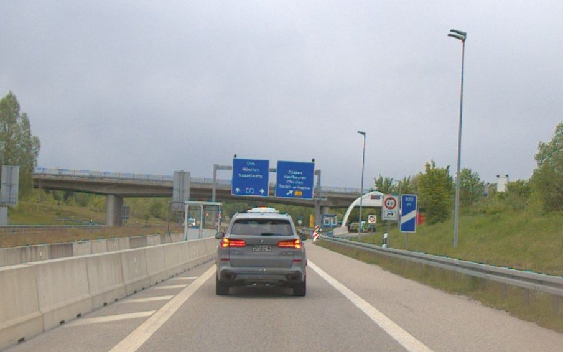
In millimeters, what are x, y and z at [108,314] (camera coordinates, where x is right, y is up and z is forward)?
(-2911, -2222, 16860)

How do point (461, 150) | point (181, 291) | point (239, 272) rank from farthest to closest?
point (461, 150) → point (181, 291) → point (239, 272)

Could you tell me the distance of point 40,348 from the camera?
12.1 meters

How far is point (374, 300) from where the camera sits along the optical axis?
21.1m

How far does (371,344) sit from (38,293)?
4.60 m

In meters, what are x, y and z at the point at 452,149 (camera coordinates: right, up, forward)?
(7.12, 1.05, 41.88)

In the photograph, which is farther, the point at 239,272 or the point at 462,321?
the point at 239,272

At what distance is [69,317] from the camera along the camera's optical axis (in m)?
15.5

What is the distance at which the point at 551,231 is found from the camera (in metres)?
42.8

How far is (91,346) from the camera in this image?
1240 cm

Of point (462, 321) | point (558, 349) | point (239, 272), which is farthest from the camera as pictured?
point (239, 272)

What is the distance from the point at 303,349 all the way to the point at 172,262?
56.3ft

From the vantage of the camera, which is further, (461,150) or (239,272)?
(461,150)

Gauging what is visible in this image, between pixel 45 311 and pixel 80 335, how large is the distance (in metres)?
0.63

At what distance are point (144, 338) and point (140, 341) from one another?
1.50ft

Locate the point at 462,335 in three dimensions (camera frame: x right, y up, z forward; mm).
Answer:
(2633, -2209, 14480)

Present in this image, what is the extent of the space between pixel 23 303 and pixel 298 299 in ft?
28.1

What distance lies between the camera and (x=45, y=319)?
13.8 m

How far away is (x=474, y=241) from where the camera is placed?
49.7 meters

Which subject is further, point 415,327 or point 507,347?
point 415,327

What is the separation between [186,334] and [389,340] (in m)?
2.84

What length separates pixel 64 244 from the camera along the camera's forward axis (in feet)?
101

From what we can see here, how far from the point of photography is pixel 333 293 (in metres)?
23.3
